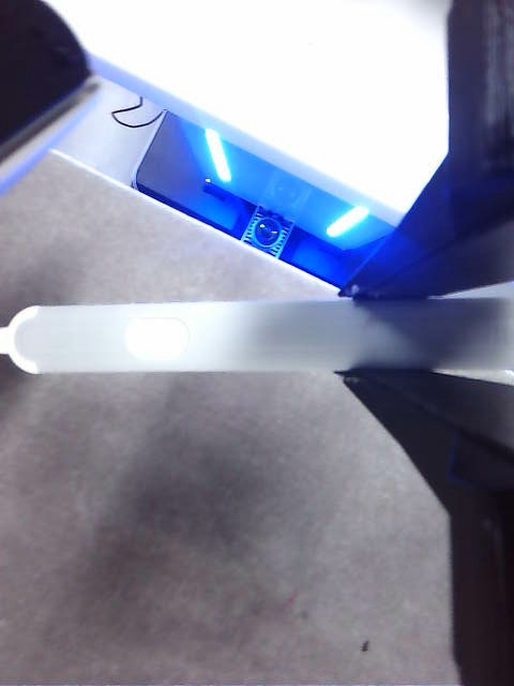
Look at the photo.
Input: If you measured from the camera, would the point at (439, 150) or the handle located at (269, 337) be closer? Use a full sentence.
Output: Comparing how far the point at (439, 150) and the handle located at (269, 337) are from the camera, the nearer is the handle located at (269, 337).
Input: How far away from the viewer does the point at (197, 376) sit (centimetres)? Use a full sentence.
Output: The distance between the lens and the point at (197, 376) is 24.1 centimeters.
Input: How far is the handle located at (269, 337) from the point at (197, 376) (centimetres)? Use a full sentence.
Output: Going straight from the handle located at (269, 337) to the point at (197, 376) covers 13.1 centimeters.
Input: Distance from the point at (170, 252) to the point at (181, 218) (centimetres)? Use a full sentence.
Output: The distance from the point at (181, 218) to the point at (170, 252) is 1.8 centimeters.
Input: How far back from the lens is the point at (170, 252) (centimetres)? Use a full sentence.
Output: The distance from the camera to the point at (170, 252) is 24.3 centimeters.
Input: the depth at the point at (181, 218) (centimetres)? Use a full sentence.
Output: The camera is separated from the point at (181, 218) by 24.4 centimeters.
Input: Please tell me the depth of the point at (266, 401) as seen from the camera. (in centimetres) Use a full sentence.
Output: Relative to the camera, the point at (266, 401) sits at a depth of 24.2 centimeters.
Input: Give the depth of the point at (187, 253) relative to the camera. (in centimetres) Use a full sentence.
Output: The depth at the point at (187, 253) is 24.3 centimeters.
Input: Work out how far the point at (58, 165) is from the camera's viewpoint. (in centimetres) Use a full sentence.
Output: By my estimate, the point at (58, 165) is 24.1 centimeters from the camera.
